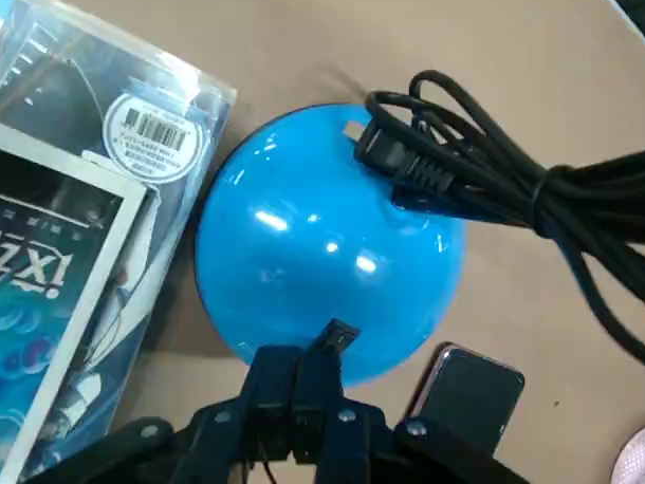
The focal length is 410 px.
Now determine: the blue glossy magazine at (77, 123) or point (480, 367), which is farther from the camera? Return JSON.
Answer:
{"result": "point (480, 367)"}
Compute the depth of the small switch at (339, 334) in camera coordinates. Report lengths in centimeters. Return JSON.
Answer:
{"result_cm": 17}
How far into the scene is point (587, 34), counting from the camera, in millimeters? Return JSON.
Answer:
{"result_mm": 243}
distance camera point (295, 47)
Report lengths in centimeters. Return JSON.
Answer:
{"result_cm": 18}
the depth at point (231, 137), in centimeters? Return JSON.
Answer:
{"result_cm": 18}
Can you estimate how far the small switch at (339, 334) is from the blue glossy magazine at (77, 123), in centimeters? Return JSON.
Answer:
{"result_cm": 13}
